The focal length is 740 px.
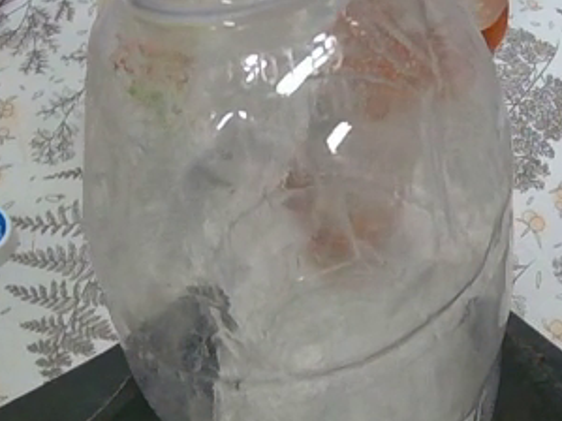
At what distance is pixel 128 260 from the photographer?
0.080 m

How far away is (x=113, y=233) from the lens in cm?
8.1

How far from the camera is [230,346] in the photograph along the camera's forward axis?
78 millimetres

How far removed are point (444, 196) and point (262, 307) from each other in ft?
0.076

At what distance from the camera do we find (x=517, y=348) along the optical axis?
0.358 ft

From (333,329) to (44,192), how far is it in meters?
0.345

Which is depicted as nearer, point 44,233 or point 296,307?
point 296,307

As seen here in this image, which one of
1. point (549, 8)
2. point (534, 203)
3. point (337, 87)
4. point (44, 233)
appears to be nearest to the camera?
point (337, 87)

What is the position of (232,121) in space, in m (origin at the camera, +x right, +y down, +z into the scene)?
(-0.005, -0.009, 0.072)

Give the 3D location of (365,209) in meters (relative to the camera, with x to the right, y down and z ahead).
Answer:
(0.009, 0.000, 0.074)

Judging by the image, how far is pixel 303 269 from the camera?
0.243ft

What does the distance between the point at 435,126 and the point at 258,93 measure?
0.068ft

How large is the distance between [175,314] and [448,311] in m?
0.030

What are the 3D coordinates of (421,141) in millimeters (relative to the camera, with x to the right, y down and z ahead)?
(15, -7, 78)

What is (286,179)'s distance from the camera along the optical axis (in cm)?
7.2

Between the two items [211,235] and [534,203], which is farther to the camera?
[534,203]

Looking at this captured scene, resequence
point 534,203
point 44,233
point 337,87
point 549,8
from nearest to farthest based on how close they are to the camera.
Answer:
point 337,87 → point 44,233 → point 534,203 → point 549,8

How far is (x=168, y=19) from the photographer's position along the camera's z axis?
70 millimetres

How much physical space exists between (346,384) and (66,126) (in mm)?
364

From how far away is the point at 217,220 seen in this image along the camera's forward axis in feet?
0.241

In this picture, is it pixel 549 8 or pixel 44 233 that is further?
pixel 549 8

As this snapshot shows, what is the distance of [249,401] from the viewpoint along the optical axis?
82 millimetres
